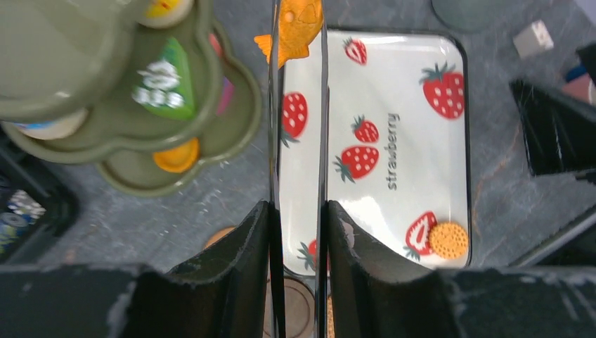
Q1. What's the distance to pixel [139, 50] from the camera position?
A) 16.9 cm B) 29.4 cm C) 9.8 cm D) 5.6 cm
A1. B)

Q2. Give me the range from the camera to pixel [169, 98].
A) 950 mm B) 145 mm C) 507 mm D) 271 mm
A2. D)

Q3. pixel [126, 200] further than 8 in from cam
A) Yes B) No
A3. A)

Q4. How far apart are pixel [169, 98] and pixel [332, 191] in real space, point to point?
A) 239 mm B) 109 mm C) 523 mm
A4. A)

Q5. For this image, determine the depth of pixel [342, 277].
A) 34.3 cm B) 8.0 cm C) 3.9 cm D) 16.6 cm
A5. B)

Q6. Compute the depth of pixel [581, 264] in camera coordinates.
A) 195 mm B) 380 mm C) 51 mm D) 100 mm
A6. B)

